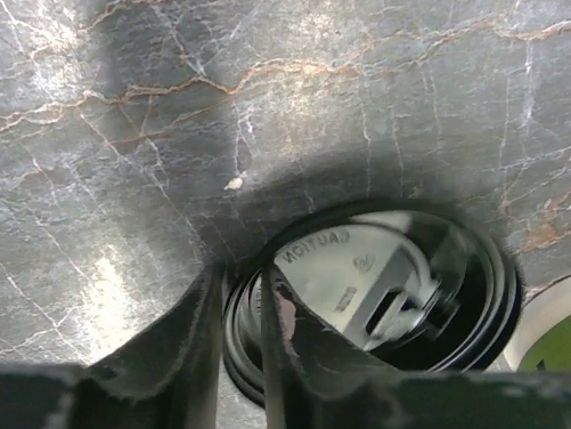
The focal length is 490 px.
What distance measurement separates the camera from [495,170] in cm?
14.8

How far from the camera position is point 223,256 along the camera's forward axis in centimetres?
14.6

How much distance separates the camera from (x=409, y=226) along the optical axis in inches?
5.98

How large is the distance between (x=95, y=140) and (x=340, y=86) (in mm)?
61

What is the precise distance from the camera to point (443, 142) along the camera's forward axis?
0.453 ft

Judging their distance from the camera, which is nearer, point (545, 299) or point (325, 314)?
point (325, 314)

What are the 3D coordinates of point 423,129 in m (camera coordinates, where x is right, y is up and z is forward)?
(0.036, 0.023, 0.134)

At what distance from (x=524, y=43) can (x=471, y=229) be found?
56mm

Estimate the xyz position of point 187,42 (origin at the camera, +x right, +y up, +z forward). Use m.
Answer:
(-0.022, 0.038, 0.107)

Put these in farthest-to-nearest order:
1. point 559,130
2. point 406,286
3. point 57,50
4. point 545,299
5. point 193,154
1. point 545,299
2. point 406,286
3. point 559,130
4. point 193,154
5. point 57,50

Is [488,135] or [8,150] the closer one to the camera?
[8,150]

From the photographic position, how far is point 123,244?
0.444ft

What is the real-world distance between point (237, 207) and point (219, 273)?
1.9 cm

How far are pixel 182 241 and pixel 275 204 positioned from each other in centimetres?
2.8

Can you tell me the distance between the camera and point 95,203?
12.6 cm

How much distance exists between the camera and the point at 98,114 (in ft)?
0.369

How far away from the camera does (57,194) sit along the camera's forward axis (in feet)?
0.401

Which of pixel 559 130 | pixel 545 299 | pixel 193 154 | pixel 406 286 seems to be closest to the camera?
pixel 193 154

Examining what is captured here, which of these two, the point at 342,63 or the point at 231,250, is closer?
the point at 342,63

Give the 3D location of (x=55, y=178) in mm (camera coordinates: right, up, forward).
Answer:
(-58, 9, 119)

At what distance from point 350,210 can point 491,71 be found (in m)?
0.051

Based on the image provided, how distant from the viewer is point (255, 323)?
0.161m

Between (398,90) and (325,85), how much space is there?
0.019 meters
